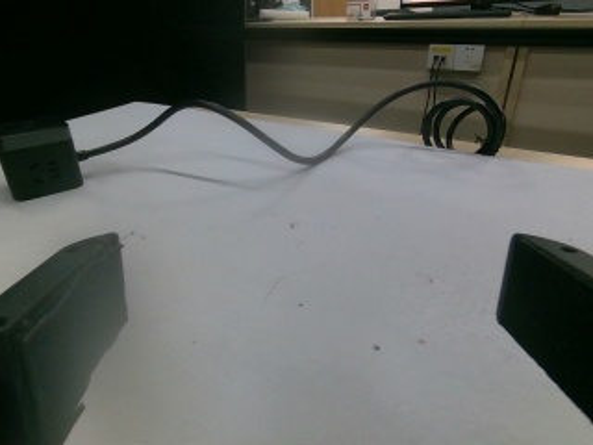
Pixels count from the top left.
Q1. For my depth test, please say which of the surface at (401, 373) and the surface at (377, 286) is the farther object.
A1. surface at (377, 286)

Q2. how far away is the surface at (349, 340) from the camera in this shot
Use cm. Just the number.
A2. 19.6

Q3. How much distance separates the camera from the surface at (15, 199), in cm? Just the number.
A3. 33.4

